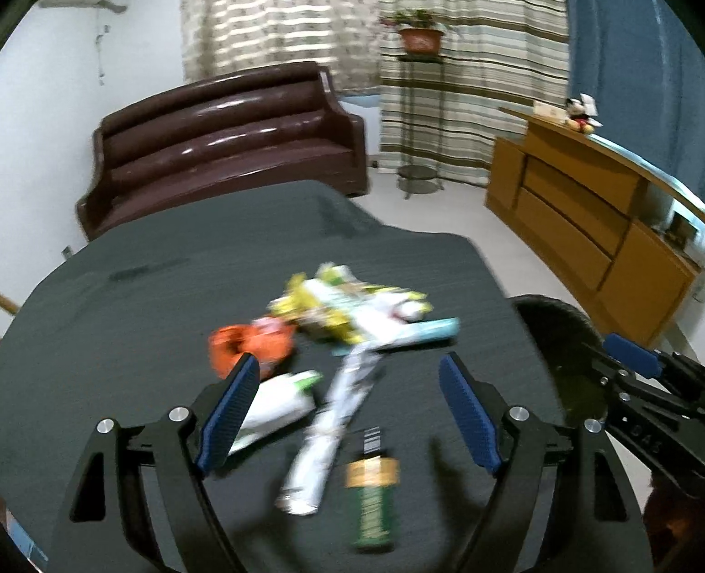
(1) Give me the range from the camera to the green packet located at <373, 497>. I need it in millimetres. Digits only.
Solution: 106
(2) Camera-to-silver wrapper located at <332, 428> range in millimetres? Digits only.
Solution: 144
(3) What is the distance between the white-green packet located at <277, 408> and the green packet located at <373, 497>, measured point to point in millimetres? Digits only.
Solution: 72
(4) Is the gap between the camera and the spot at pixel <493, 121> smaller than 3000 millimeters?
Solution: yes
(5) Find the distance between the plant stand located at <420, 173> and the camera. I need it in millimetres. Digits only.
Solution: 1765
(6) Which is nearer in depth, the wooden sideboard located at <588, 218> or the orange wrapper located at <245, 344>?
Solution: orange wrapper
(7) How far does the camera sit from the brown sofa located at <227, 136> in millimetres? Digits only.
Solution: 1593
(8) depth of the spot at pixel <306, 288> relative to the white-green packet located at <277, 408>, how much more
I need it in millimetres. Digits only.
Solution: 88
